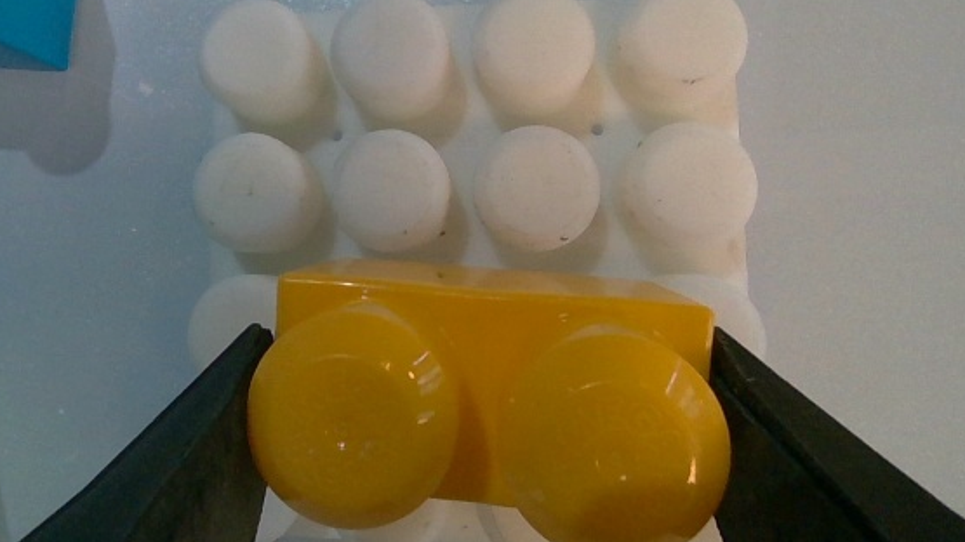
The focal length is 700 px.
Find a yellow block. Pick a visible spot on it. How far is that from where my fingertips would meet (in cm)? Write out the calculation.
Where the fingertips would meet: at (476, 349), depth ≈ 10.2 cm
Yellow block: at (550, 395), depth ≈ 8.0 cm
Ahead = object depth − fingertip depth = 8.0 − 10.2 = -2.2 cm
Right of the fingertips ≈ 0.7 cm
Down from the fingertips ≈ 0.1 cm
Distance = √(ahead² + right² + down²) = √((-2.2)² + 0.7² + 0.1²) = 2.3 cm
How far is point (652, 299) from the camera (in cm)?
9.2
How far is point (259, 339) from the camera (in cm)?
9.3
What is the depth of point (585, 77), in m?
0.153
